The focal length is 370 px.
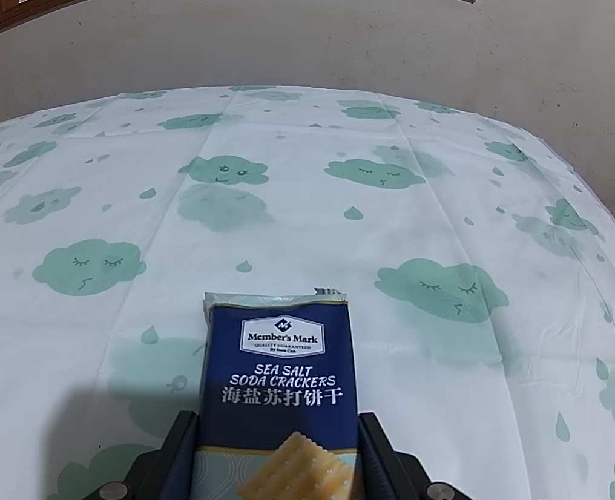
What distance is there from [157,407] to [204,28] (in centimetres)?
110.2

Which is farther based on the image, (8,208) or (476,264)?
(8,208)

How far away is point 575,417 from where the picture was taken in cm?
12.5

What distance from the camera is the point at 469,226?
0.750 feet

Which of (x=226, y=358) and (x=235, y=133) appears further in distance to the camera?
(x=235, y=133)

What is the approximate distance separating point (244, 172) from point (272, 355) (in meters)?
0.166

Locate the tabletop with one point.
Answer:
(462,194)

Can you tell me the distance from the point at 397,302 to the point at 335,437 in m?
0.084

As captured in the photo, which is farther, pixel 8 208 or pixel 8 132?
pixel 8 132

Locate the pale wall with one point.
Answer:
[552, 37]

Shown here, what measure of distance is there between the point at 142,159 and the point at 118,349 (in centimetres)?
18.8

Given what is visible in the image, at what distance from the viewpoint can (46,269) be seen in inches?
6.77

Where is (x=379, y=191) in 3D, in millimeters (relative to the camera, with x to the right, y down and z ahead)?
(49, -41, 249)

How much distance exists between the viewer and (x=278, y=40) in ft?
3.139

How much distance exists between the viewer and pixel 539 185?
30.4 cm

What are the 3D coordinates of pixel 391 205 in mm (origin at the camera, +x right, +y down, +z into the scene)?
(54, -30, 236)

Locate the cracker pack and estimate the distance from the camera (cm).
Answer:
(281, 388), 11.1 cm

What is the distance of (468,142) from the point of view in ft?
1.169

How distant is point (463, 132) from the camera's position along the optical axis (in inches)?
14.90

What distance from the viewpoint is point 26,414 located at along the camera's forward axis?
106mm
